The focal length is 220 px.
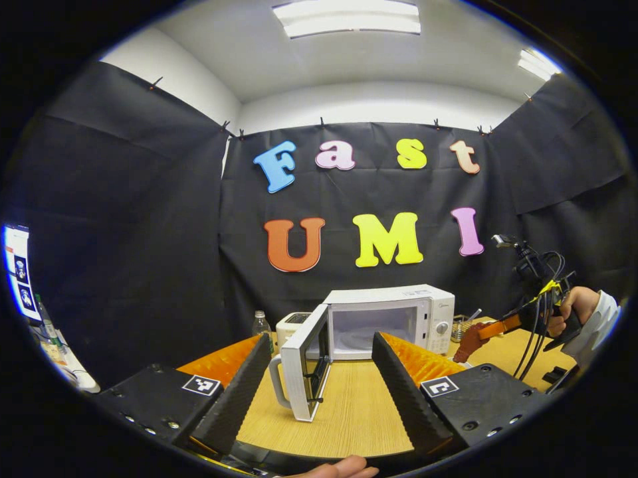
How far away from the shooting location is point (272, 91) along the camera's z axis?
1810 millimetres

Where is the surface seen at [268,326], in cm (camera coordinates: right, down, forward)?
(-15.3, 29.5, 56.7)

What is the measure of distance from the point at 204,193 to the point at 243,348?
3.519 feet

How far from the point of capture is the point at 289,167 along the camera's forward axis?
1144mm

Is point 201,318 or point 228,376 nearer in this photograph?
point 228,376

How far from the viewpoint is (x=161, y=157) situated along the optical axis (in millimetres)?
726

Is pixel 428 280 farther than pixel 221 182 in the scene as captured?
No

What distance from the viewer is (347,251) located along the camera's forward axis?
101.6cm

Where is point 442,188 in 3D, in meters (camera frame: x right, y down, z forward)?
(0.677, -0.317, 0.994)

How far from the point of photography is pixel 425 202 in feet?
3.325

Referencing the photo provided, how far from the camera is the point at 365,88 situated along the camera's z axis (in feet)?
5.098

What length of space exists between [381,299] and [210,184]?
3.381 ft

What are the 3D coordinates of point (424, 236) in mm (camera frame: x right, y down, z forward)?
(531, -19, 978)

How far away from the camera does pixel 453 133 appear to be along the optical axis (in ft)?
3.474

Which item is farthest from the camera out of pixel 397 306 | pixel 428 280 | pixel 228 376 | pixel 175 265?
pixel 428 280

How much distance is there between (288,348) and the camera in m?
0.265

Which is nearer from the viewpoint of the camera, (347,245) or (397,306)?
(397,306)

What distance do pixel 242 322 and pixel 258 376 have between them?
1027mm

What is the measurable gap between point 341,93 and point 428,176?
1.502 meters

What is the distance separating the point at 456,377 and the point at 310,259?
97.0 cm

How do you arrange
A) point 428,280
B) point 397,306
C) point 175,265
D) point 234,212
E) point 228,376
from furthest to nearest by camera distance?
point 234,212
point 428,280
point 175,265
point 397,306
point 228,376

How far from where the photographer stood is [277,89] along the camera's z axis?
70.39 inches

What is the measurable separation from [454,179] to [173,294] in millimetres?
1578
